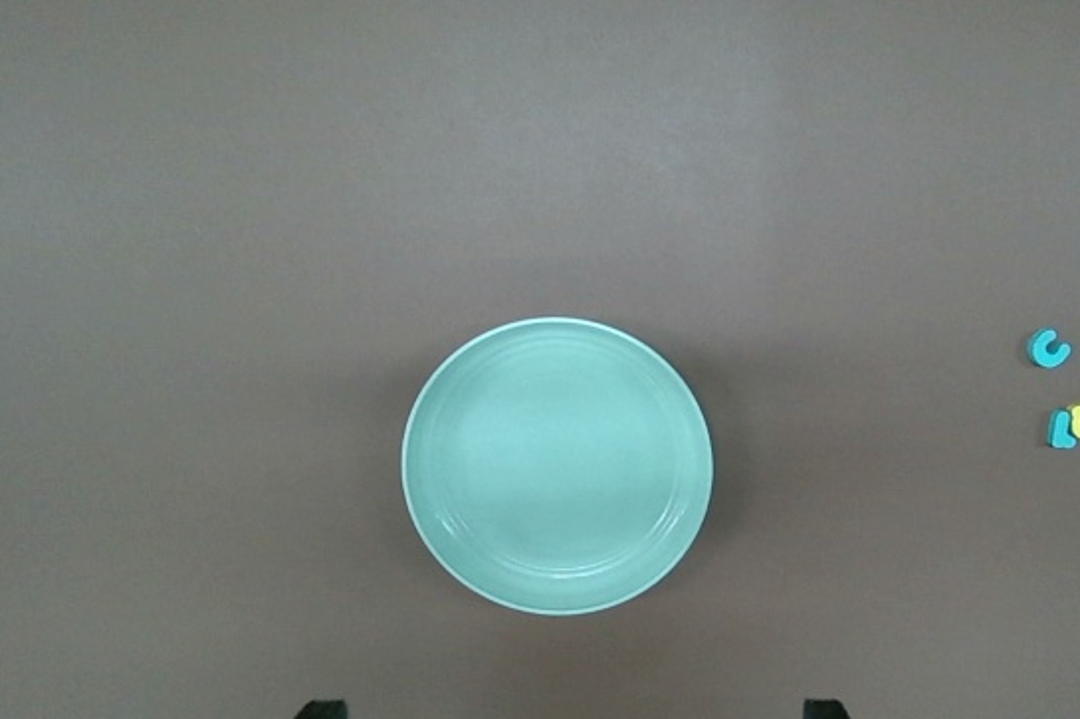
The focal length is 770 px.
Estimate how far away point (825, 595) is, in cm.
54.2
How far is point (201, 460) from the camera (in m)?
0.507
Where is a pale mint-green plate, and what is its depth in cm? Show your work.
Pixel: (555, 458)
Edge pixels: (403, 466), (712, 466)
Size in pixels = 712 − 403 = 309 px
Physical size ≈ 19.7 cm
Distance = focal length × physical size / size in pixels = 770 × 19.7 / 309 = 49.1 cm
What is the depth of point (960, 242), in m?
0.488
